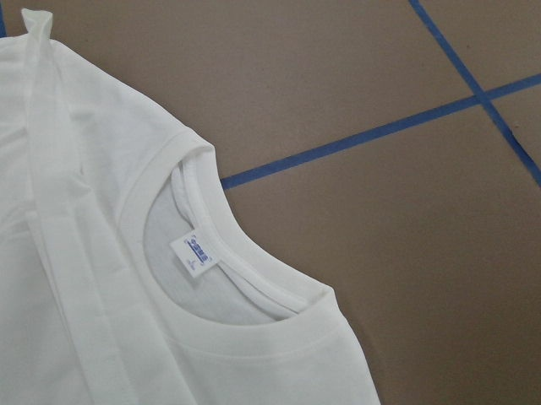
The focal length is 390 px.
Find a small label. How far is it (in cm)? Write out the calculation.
Pixel: (192, 249)
Edge pixels: (183, 236), (206, 269)
Apparent size = sqrt((206 - 183)^2 + (269 - 236)^2) = 40 px
True size: about 3.0 cm
Depth = focal length * true size / apparent size = 390 * 3.0 / 40 = 29.2 cm
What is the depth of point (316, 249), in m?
0.295
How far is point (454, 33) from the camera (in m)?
0.387
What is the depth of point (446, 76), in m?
0.365
